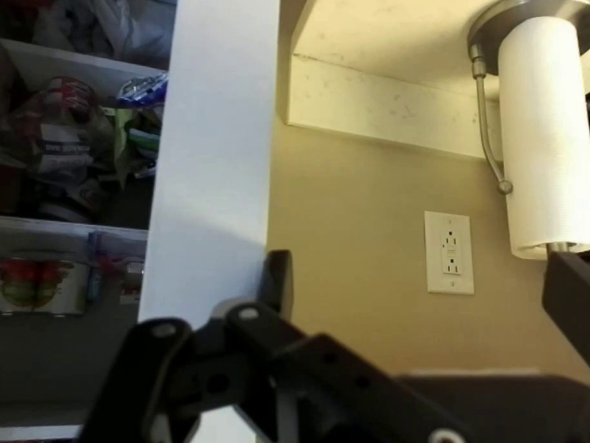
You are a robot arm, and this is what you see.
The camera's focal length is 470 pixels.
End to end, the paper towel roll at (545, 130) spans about 11.4 inches.
